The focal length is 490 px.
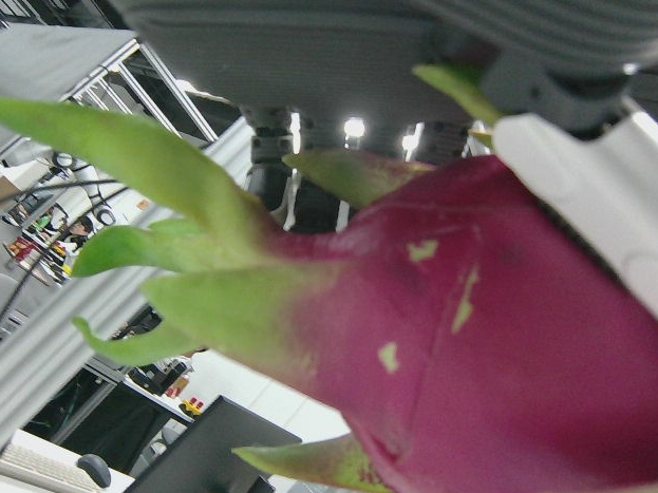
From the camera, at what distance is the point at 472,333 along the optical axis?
0.072 metres

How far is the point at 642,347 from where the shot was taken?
0.218 ft

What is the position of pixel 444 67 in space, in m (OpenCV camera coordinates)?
(0.017, -0.027, 0.073)

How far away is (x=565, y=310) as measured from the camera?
2.72 inches

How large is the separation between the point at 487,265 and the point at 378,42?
0.037 m

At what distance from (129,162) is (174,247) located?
23mm

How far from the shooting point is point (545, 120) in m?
0.064

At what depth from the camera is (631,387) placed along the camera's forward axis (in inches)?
2.63

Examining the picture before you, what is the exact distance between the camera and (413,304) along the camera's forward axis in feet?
0.249

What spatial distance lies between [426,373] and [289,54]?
0.178 feet

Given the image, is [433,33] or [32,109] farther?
[32,109]

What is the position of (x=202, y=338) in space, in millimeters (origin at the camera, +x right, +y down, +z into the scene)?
(-25, 18, 95)

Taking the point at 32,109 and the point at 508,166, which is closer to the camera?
the point at 508,166

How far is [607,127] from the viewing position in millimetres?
63

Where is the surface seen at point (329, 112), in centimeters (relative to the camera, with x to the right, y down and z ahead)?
(0.0, -2.5, 9.2)

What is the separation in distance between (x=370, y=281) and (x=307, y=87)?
1.41 inches

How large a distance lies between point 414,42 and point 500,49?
13mm

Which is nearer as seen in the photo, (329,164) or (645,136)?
(645,136)

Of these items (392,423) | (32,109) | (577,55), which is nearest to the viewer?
(577,55)

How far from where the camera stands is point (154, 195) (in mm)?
102

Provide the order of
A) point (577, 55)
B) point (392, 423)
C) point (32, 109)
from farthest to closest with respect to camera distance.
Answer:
1. point (32, 109)
2. point (392, 423)
3. point (577, 55)

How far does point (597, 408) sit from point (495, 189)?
3.5 cm

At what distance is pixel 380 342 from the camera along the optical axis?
78mm
